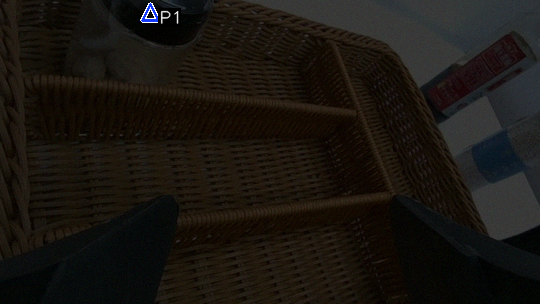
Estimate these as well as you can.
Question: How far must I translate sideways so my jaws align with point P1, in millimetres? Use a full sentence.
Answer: Taken left-right from the claw, point P1 is located 68 mm to the left.

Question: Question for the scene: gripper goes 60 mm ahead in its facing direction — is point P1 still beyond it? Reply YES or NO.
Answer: YES

